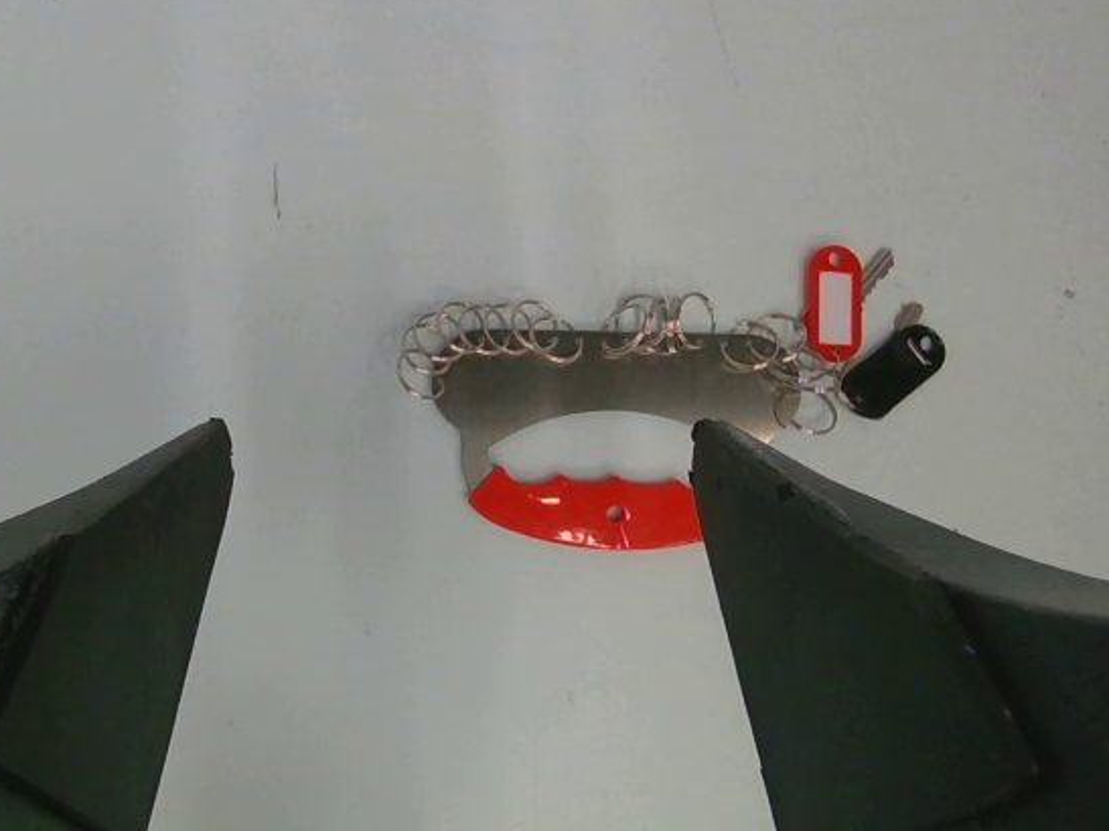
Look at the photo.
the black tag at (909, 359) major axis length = 2 in
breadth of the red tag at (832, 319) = 1 in
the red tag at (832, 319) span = 2 in
